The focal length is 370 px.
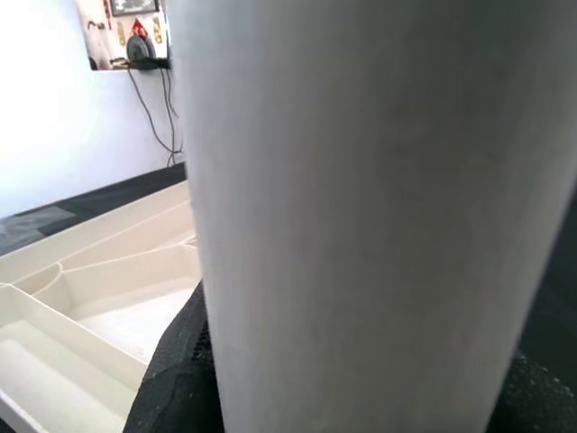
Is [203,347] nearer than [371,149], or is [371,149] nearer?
[371,149]

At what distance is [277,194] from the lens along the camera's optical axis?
0.05 metres

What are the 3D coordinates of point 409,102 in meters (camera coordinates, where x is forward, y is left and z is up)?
(0.039, -0.013, 0.012)

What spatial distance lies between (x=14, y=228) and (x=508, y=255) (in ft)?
1.67

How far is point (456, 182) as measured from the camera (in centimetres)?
4.3

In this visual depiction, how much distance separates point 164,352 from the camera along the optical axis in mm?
64

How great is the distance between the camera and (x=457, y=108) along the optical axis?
4.0 centimetres

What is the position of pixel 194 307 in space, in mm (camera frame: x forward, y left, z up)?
(70, 18, -18)

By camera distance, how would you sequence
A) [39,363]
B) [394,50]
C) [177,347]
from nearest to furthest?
[394,50], [177,347], [39,363]

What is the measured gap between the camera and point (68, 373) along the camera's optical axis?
0.20 metres

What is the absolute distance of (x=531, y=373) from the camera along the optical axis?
0.06m

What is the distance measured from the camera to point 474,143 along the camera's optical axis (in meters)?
0.04

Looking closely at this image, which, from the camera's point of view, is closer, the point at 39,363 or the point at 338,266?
the point at 338,266

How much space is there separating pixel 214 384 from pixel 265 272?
0.03m

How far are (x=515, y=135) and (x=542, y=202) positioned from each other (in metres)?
0.01

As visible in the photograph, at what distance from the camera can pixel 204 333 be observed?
6.6 centimetres

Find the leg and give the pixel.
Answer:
(361, 208)
